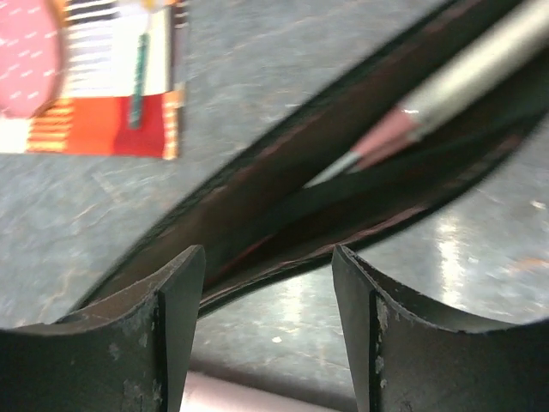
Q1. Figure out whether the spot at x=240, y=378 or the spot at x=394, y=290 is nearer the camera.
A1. the spot at x=394, y=290

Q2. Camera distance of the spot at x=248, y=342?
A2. roughly 40.3 centimeters

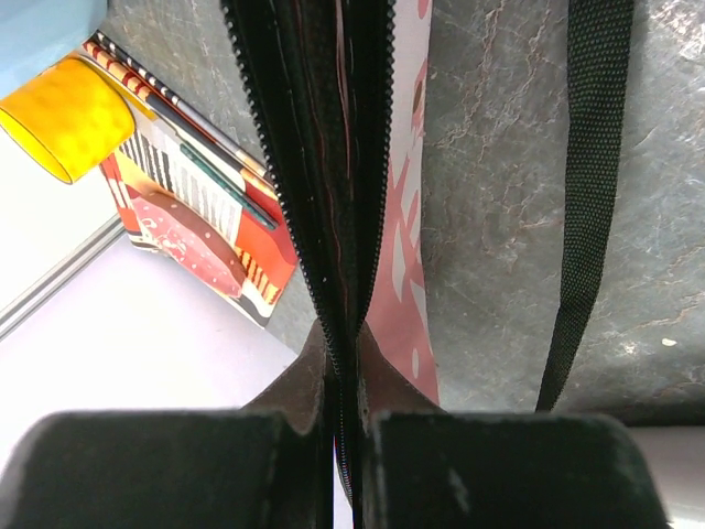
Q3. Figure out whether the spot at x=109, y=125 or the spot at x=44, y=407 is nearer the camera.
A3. the spot at x=109, y=125

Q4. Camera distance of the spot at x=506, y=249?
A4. roughly 26.0 centimeters

